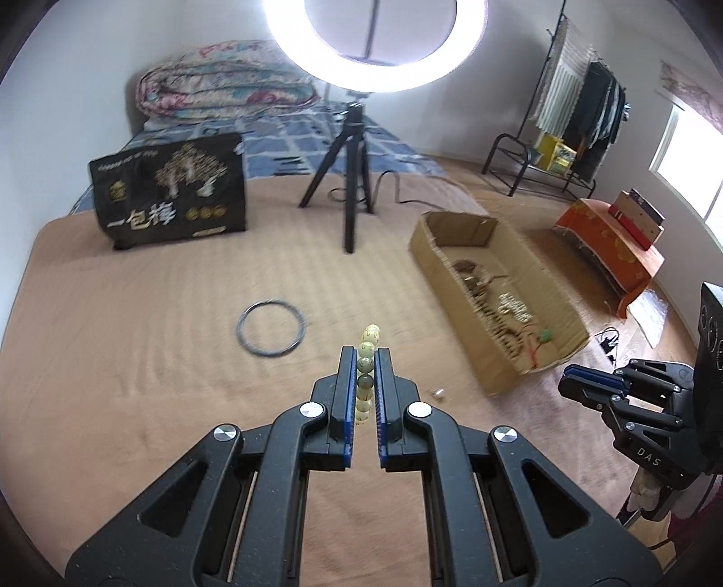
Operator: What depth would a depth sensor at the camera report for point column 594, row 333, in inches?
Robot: 34.6 inches
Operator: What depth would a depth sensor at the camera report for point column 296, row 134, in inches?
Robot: 29.7 inches
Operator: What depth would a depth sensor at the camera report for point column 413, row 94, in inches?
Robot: 57.0 inches
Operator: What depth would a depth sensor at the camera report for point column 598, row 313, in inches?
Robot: 38.5 inches
